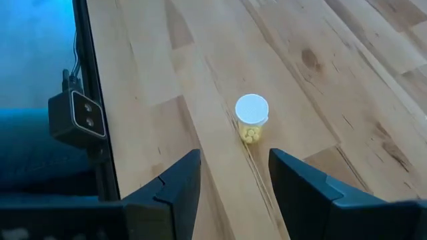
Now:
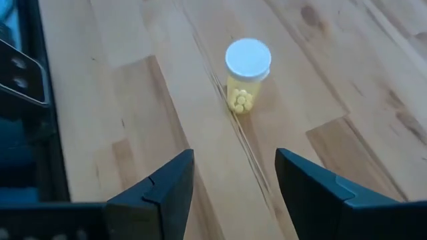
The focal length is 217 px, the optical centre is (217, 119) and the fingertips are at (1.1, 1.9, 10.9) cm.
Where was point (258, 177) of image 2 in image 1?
[264, 197]
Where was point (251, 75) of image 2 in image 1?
[253, 122]
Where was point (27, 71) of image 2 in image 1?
[93, 113]
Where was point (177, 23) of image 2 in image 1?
[200, 69]
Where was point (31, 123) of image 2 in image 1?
[93, 149]
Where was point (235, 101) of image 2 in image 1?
[245, 134]
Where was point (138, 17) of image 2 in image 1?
[169, 64]
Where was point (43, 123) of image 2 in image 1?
[101, 150]
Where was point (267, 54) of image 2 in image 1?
[265, 105]
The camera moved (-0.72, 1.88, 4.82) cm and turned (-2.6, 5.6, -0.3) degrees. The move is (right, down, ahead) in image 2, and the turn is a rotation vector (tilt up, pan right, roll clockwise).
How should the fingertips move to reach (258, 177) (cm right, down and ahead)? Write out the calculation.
Same point in image 1: (264, 197)
Lens distortion: small
Corrected for the turn = (264, 197) rotated by (2.6, -5.6, 0.3) degrees = (241, 185)
Shift in x = 241 - 258 = -17 px
Pixels from centre = 241 - 217 = 24 px
Depth = (focal length × move right - pixels from centre × move ahead) / shift = (217 × (-0.72) - 24 × 4.82) / (-17) = (-156.24 - 115.68) / (-17) = -271.92 / (-17) = 16.0 cm
Right of the camera = (x - centre x) × depth / focal length = (258 - 217) × 16.0 / 217 = 3.0 cm
Down from the camera = (y - centre y) × depth / focal length = (177 - 119) × 16.0 / 217 = 4.3 cm
Offset = (right, down, depth) - fingertips = (3.0, 4.3, 16.0) - (1.1, 1.9, 10.9) = (1.9, 2.4, 5.1) cm
If I closed now, would that point be between the fingertips? no
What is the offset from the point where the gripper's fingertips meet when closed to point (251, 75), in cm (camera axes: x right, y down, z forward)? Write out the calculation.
Same point in image 1: (253, 122)
Lens distortion: small
Corrected for the turn = (253, 122) rotated by (2.6, -5.6, 0.3) degrees = (232, 112)
Shift in y = 112 - 75 = 37 px
Pixels from centre = 112 - 119 = -7 px
Depth = (focal length × move down - pixels from centre × move ahead) / shift = (217 × 1.88 - (-7) × 4.82) / 37 = (407.96 - (-33.74)) / 37 = 441.7 / 37 = 11.9 cm
Right of the camera = (x - centre x) × depth / focal length = (251 - 217) × 11.9 / 217 = 1.9 cm
Down from the camera = (y - centre y) × depth / focal length = (75 - 119) × 11.9 / 217 = -2.4 cm
Offset = (right, down, depth) - fingertips = (1.9, -2.4, 11.9) - (1.1, 1.9, 10.9) = (0.8, -4.3, 1.0) cm
If I closed now, would that point be between the fingertips? no
